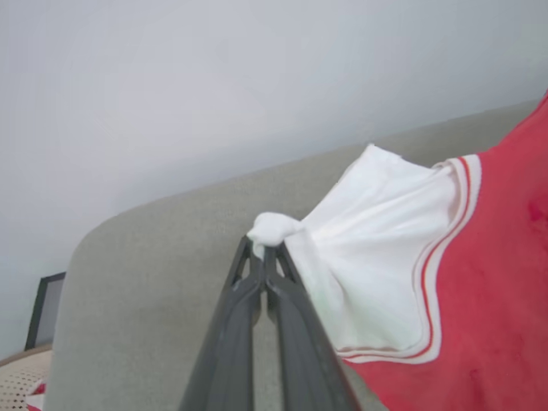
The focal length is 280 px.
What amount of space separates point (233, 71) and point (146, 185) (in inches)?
10.56

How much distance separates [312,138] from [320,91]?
86 millimetres

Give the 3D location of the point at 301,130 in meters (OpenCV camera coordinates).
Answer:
(0.045, -0.128, 0.473)

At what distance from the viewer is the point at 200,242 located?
366mm

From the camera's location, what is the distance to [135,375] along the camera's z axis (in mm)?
279

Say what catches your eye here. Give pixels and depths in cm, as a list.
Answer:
- perforated beige seat [7, 382]: 44.6 cm
- pale wall [128, 86]: 36.6 cm

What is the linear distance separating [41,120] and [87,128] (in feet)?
0.186

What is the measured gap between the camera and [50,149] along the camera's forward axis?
40.6 centimetres

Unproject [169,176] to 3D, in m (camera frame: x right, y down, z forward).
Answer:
(-0.192, -0.055, 0.502)

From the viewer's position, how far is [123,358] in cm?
28.9

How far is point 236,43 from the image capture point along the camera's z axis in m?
0.349

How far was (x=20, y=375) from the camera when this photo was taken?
46.2 cm

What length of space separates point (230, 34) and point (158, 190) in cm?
31.2

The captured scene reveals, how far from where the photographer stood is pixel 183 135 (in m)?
0.442

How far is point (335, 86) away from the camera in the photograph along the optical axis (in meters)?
0.421

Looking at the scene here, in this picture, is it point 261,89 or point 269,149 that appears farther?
point 269,149

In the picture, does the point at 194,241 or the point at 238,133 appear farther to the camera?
the point at 238,133

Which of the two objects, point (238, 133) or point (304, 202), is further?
point (238, 133)
